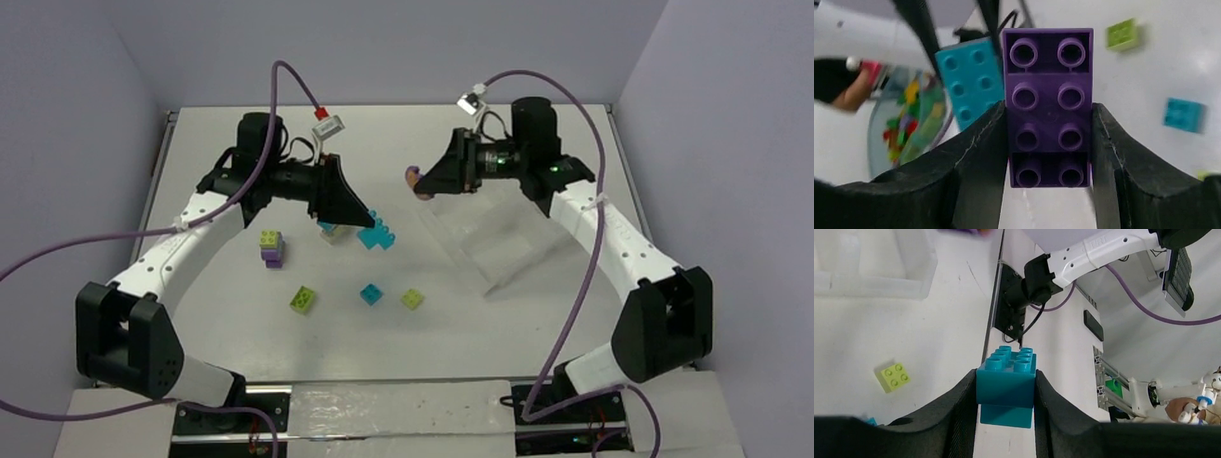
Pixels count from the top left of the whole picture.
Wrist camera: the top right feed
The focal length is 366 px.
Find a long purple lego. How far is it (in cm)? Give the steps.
Location: (1047, 107)
Endpoints: (1046, 29), (1046, 187)
Apparent size = 187 - 29 = 158 px
Real size ≈ 6.2 cm
Distance = focal length × real size / apparent size = 366 × 6.2 / 158 = 14.4 cm
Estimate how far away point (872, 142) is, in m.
1.067
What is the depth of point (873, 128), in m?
1.083
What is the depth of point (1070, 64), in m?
0.130
